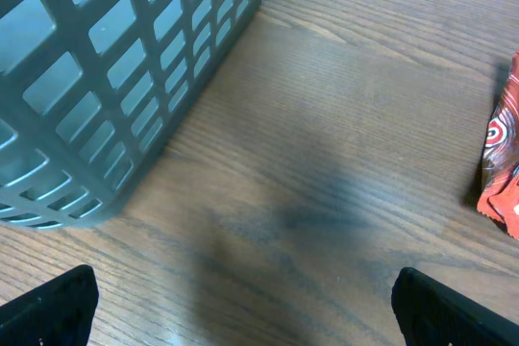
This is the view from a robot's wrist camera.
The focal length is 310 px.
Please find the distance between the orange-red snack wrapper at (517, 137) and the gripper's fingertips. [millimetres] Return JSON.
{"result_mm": 269}
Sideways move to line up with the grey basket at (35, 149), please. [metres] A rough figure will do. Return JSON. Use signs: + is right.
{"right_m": -0.08}
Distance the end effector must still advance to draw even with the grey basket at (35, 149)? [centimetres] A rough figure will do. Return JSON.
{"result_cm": 4}
